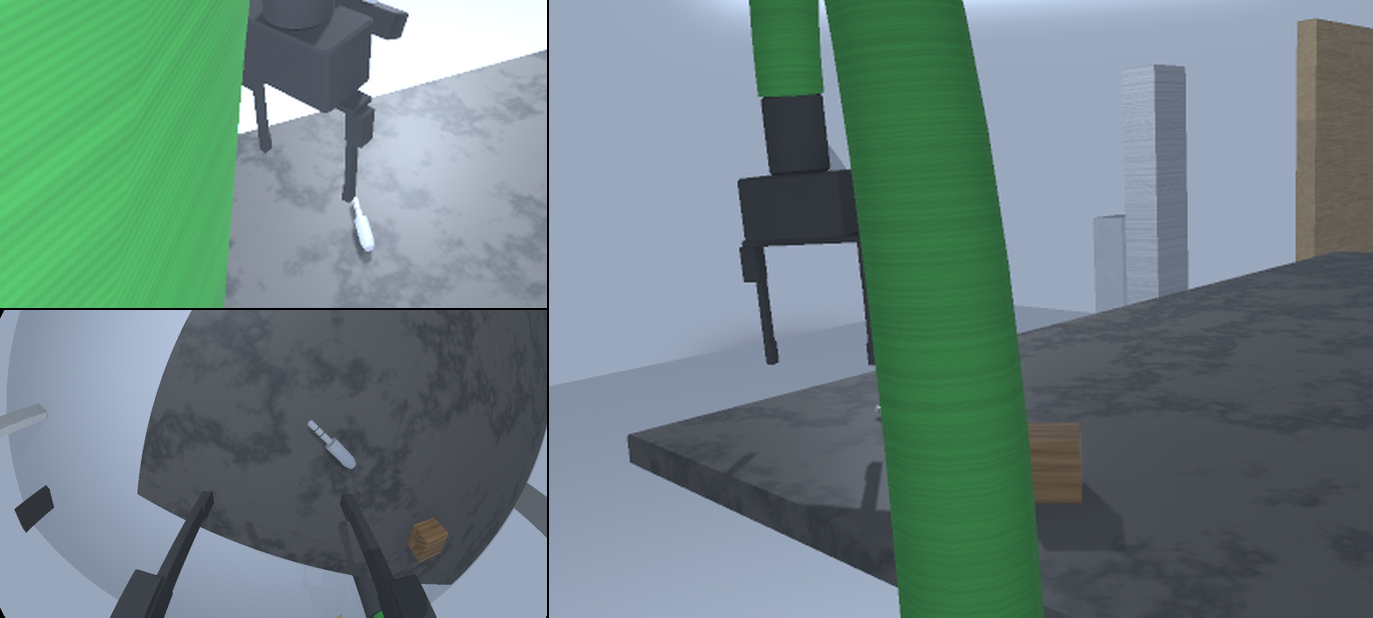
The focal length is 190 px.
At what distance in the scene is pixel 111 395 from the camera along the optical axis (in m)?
0.952

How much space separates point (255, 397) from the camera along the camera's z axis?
0.172 meters

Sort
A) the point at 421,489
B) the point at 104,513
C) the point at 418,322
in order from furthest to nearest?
the point at 104,513, the point at 421,489, the point at 418,322

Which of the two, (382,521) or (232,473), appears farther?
(382,521)

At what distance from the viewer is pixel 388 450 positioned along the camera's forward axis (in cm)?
19.0

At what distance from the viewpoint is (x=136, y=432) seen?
106.2cm

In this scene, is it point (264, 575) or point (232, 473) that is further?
point (264, 575)

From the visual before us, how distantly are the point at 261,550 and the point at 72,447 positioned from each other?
2035 millimetres

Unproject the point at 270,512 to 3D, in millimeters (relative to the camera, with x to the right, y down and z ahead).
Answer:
(-3, 57, 221)

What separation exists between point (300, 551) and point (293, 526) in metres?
0.048

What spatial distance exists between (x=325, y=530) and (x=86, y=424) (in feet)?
5.954

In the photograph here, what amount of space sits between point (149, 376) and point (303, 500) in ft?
3.941

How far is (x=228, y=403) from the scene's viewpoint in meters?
0.174

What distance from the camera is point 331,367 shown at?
0.523ft

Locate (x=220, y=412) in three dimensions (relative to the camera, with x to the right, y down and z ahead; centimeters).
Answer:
(-5.1, -4.9, 17.7)

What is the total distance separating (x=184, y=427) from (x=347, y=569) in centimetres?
30.9

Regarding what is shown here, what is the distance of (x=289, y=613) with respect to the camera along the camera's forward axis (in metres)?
1.928

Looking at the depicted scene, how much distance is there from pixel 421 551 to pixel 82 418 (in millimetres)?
2007

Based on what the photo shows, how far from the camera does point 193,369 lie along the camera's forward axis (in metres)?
0.160

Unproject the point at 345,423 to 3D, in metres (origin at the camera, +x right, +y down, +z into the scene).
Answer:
(0.071, -0.040, 0.180)

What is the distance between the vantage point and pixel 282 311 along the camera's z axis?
139mm

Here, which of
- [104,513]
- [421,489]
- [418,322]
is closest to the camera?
[418,322]

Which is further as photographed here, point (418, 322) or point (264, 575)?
point (264, 575)
